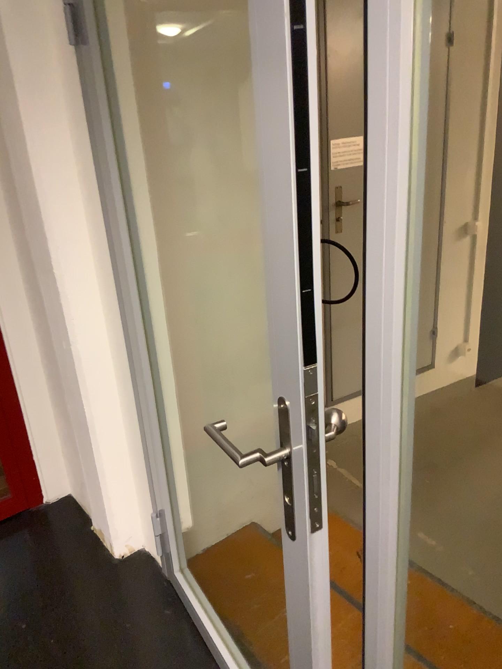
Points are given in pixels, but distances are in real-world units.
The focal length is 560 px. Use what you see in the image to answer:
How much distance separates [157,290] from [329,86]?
5.08 ft

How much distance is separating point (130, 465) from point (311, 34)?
1668mm

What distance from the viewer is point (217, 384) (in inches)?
80.5

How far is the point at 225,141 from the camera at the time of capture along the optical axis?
1.81m

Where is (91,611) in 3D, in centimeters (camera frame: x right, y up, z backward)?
(-55, -99, -194)

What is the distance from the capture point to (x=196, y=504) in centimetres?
214

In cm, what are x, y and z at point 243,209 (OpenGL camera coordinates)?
(-2, 41, -193)

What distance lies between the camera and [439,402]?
3.71 meters

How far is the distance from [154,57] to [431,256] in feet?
7.48

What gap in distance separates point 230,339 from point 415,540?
4.35ft

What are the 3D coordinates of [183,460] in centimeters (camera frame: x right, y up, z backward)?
(-25, -49, -205)

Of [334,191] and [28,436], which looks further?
[334,191]

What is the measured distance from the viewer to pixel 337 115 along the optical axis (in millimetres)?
2695

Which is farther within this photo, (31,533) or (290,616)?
(31,533)

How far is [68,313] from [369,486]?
1240mm

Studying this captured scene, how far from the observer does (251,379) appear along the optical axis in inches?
85.1

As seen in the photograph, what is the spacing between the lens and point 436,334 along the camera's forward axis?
3.56 meters

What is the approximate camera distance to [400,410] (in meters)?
0.90

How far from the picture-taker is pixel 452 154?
3.17 metres

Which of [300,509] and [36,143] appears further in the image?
[36,143]

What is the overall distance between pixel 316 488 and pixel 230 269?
3.80 ft

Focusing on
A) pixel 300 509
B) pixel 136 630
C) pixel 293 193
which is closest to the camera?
pixel 293 193

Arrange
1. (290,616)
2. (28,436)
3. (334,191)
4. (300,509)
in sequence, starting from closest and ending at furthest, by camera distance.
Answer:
1. (300,509)
2. (290,616)
3. (28,436)
4. (334,191)
